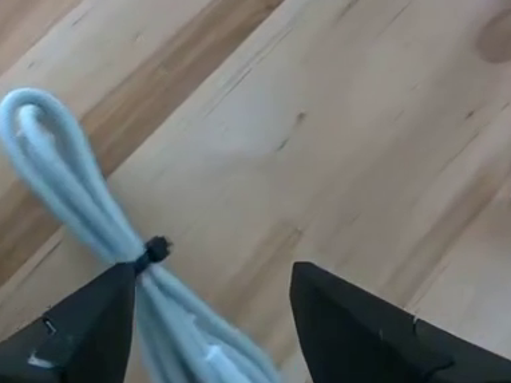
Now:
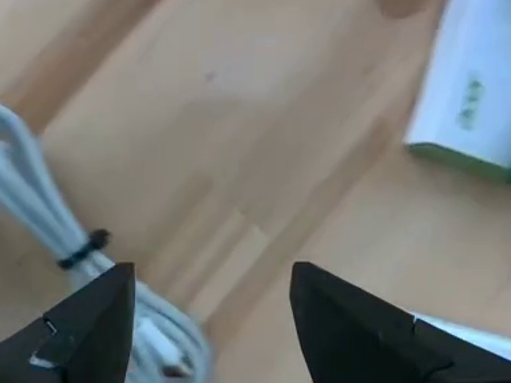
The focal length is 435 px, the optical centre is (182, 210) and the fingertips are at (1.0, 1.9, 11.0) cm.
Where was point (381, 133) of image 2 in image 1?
[486, 184]
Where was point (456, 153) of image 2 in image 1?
out of view
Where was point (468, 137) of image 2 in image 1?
out of view
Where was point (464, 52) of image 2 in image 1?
out of view
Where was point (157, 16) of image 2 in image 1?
[249, 46]
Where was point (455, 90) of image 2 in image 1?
out of view
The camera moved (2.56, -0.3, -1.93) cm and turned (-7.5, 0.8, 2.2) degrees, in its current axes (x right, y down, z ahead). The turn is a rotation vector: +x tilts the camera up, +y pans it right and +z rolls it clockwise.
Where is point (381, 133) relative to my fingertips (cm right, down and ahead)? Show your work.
In image 1: (486, 184)
Lens distortion: small
Corrected for the turn = (486, 184) rotated by (7.5, -0.8, -2.2) degrees = (480, 115)
Disparity in x = 480 − 381 = 99 px
Pixels from centre = 480 − 182 = 298 px
Depth = (focal length × move right − pixels from centre × move ahead) ÷ disparity = (435 × 2.56 − 298 × (-1.93)) ÷ 99 = (1113.6 − (-575.14)) ÷ 99 = 1688.74 ÷ 99 = 17.1 cm
Right of the camera = (x − centre x) × depth ÷ focal length = (381 − 182) × 17.1 ÷ 435 = 7.8 cm
Down from the camera = (y − centre y) × depth ÷ focal length = (133 − 210) × 17.1 ÷ 435 = -3.0 cm
From the fingertips = (right, down, depth) − fingertips = (7.8, -3.0, 17.1) − (1.0, 1.9, 11.0) = (6.8, -4.9, 6.1) cm
If I closed now, would that point be between the fingertips? no
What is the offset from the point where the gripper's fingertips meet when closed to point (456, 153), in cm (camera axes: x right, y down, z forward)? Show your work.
In image 1: out of view, so can't triangulate
Estimated depth ≈ 16.0 cm
Right of the camera = (x − centre x) × depth ÷ focal length = (456 − 182) × 16.0 ÷ 435 = 10.1 cm
Down from the camera = (y − centre y) × depth ÷ focal length = (153 − 210) × 16.0 ÷ 435 = -2.1 cm
From the fingertips = (right, down, depth) − fingertips = (10.1, -2.1, 16.0) − (1.0, 1.9, 11.0) = (9.1, -4.0, 5.0) cm
If I closed now, would that point be between the fingertips? no
